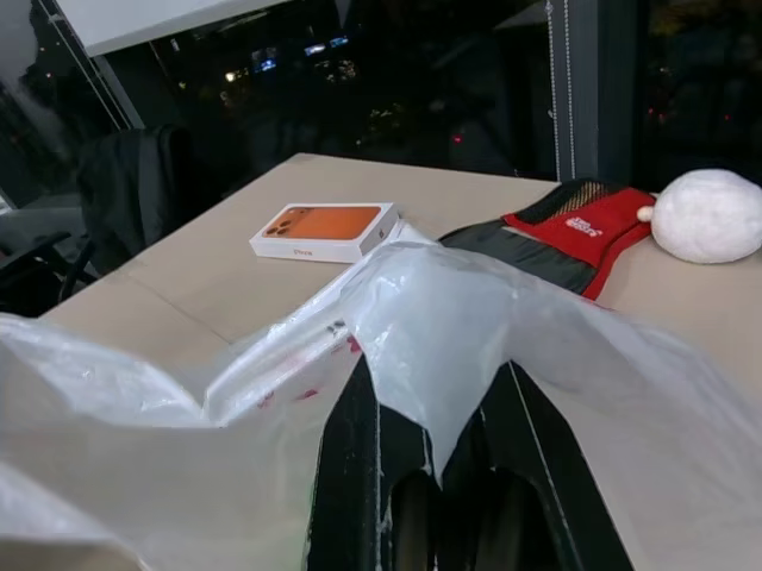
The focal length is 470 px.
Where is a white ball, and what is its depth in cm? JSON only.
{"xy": [707, 215], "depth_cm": 35.6}
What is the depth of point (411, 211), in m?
0.594
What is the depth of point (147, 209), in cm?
105.8
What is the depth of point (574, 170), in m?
0.723
